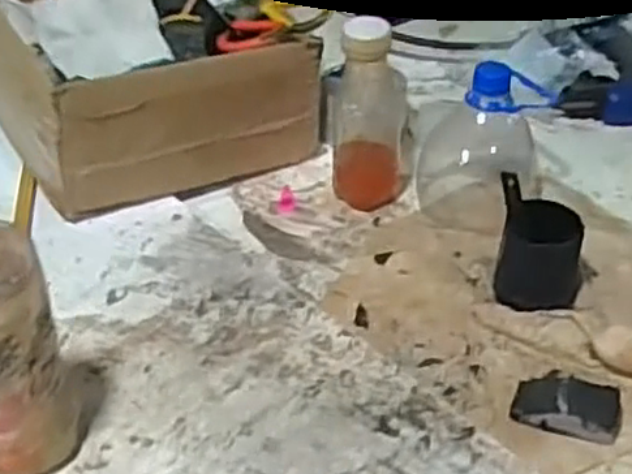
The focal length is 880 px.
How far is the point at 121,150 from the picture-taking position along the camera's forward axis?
724 mm

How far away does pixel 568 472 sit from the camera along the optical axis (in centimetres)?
55.3

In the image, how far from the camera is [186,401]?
0.594 meters

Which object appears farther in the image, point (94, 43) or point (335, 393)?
point (94, 43)

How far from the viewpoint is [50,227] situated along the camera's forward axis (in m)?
0.738

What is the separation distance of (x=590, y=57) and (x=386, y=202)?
0.349m

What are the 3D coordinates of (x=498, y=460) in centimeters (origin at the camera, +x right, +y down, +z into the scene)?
(11.5, 14.1, 55.5)

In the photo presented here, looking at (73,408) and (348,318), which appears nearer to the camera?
(73,408)

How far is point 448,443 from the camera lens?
0.564m

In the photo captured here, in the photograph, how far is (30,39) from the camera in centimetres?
77.0

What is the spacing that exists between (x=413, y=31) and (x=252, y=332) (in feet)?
1.738

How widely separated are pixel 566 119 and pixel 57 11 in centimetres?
50.7

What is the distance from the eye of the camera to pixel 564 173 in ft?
2.714

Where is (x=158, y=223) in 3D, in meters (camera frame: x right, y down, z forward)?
(-0.135, -0.012, 0.754)

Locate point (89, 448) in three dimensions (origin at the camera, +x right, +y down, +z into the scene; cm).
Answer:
(-14.5, 13.5, 56.5)

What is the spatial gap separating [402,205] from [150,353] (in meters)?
0.278

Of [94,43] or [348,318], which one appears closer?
[348,318]

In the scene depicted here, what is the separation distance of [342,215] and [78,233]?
0.226 metres

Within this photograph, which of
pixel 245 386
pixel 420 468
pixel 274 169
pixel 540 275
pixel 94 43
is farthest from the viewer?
pixel 274 169

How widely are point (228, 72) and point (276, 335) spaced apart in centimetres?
23.6

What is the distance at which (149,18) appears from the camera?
770 mm

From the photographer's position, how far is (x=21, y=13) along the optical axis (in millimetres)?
798

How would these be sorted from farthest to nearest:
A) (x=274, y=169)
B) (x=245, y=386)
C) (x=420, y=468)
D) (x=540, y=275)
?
(x=274, y=169) > (x=540, y=275) > (x=245, y=386) > (x=420, y=468)
